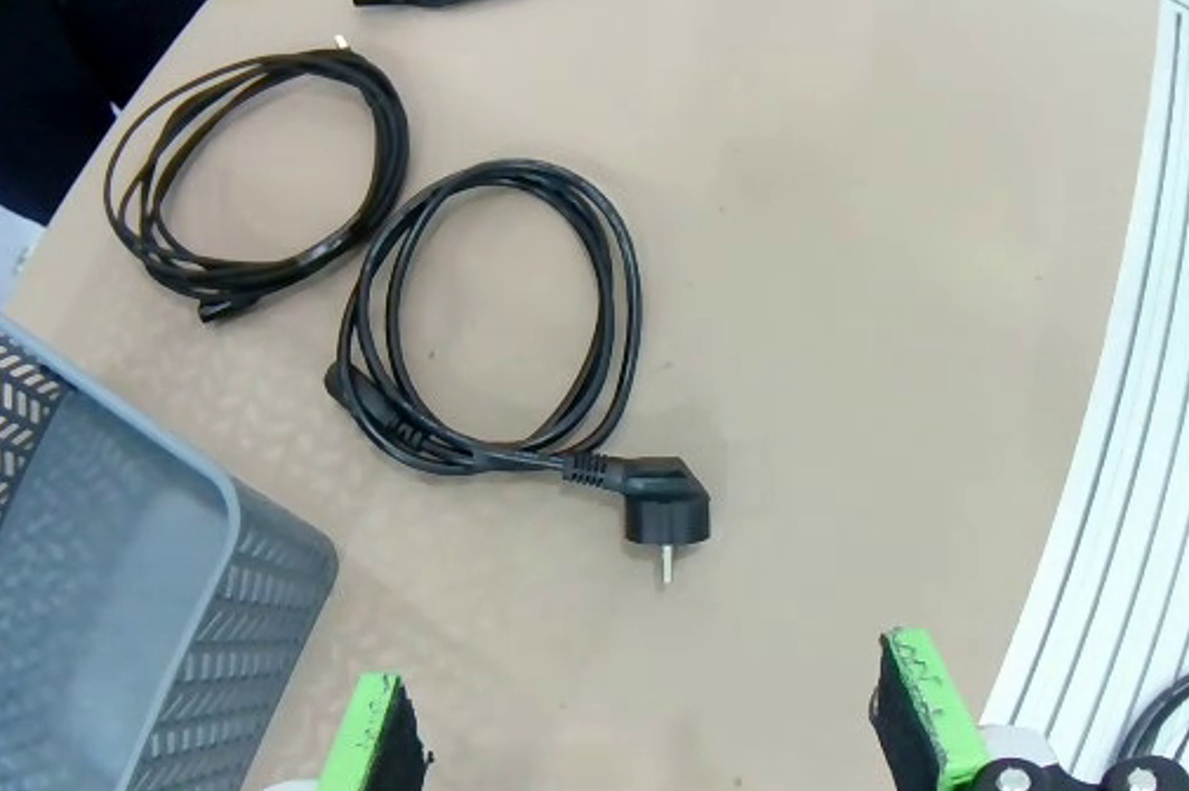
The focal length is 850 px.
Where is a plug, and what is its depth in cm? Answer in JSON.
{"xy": [665, 516], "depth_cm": 35.5}
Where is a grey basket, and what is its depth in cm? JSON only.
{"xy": [107, 603], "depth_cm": 37.3}
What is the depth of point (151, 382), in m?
0.408
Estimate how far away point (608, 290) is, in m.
0.410
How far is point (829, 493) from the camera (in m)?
0.393
